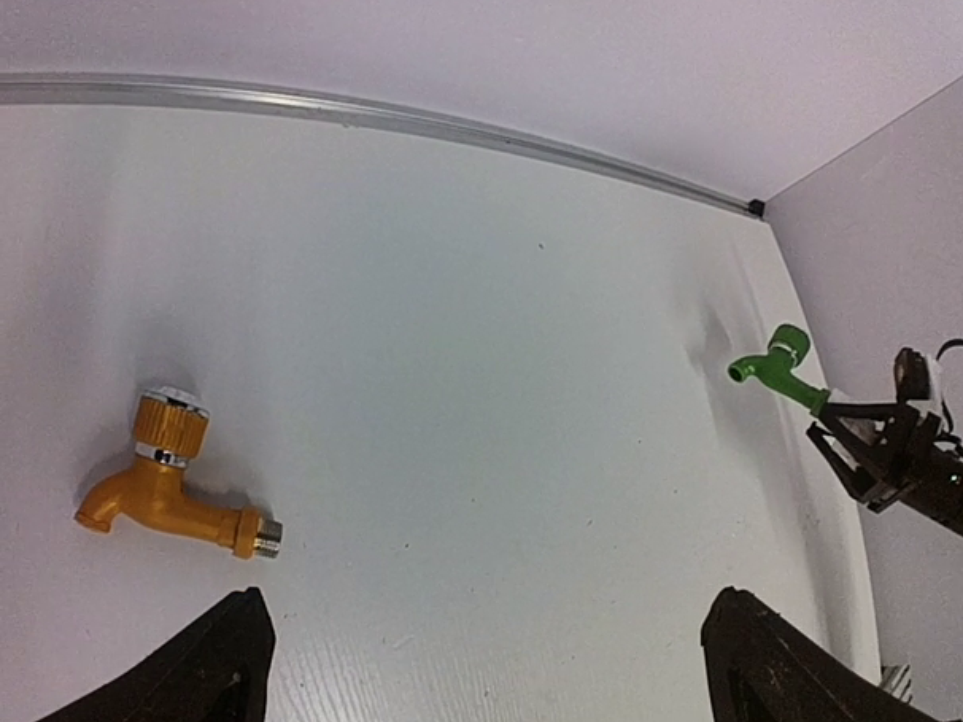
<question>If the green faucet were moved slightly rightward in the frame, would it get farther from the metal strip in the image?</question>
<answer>Yes</answer>
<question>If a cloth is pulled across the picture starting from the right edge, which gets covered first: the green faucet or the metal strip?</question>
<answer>The green faucet</answer>
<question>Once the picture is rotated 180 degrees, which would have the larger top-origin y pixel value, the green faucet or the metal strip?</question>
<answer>The metal strip</answer>
